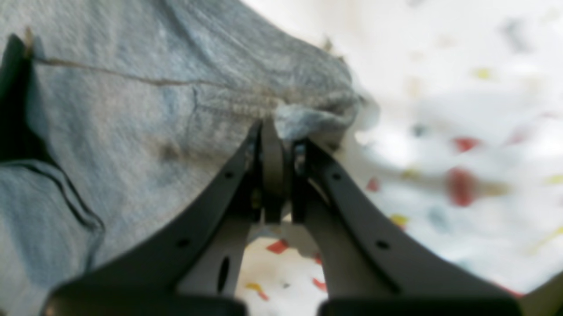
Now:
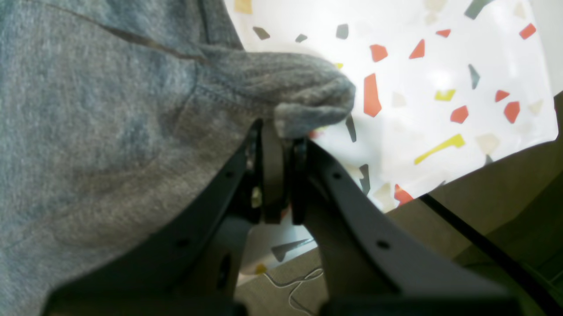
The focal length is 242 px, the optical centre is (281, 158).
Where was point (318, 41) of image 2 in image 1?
[400, 150]
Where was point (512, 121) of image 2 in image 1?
out of view
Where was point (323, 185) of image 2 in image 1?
on the gripper
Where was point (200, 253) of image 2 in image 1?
on the gripper
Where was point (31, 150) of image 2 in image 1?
hidden
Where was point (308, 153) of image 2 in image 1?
on the gripper
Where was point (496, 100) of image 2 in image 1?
out of view
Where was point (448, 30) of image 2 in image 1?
out of view
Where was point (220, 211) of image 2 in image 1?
on the gripper
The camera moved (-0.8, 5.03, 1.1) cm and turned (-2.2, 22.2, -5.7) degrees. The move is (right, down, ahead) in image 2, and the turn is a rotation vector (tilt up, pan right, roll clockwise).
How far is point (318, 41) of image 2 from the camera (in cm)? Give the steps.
In image 1: (400, 150)
Lens distortion: small
With the camera's turn undone = (400, 150) rotated by (2.2, -22.2, 5.7) degrees = (299, 148)
Parallax in y = 148 - 41 = 107 px
Pixels from centre = 148 - 158 = -10 px
Depth = (focal length * move down - pixels from centre * move ahead) / parallax = (242 * 5.03 - (-10) * 1.1) / 107 = (1217.26 - (-11)) / 107 = 1228.26 / 107 = 11.5 cm
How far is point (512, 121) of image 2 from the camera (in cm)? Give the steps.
In image 1: out of view, so can't triangulate
Depth ≈ 12.7 cm
